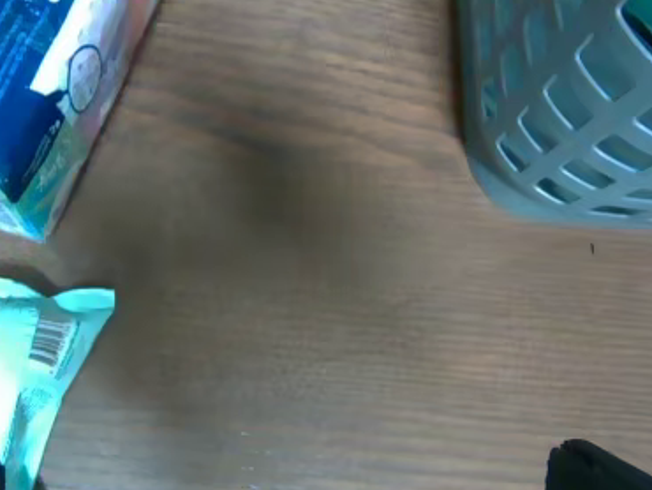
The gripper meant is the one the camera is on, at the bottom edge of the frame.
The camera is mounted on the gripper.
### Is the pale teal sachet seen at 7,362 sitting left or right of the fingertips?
Left, as far as I can tell.

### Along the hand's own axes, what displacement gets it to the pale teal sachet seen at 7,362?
Go 9.8 cm to the left, 5.3 cm down and 10.4 cm forward.

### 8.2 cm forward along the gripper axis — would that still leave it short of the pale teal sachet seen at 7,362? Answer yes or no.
yes

